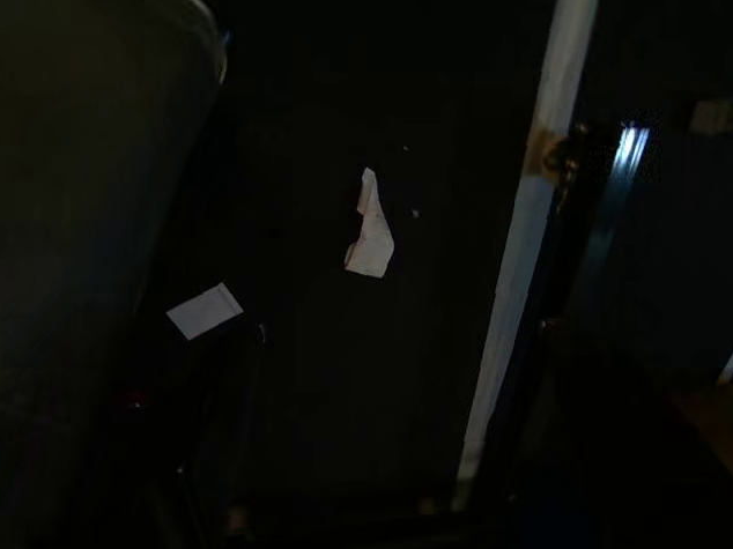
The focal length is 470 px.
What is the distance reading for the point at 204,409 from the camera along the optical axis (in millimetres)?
76

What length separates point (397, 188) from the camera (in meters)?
0.497

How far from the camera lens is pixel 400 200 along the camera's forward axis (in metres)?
0.505

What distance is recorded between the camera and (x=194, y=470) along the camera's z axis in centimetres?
6.9

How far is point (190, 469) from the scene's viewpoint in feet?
0.223

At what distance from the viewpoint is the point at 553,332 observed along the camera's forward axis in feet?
0.332
